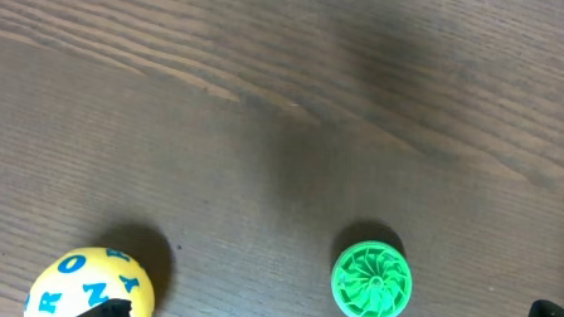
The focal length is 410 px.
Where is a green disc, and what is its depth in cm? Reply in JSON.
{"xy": [372, 277], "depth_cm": 25.7}
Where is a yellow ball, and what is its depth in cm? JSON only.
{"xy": [95, 276], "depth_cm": 21.9}
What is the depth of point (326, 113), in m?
0.305
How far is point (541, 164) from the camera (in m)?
0.309
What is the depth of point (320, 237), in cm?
28.8
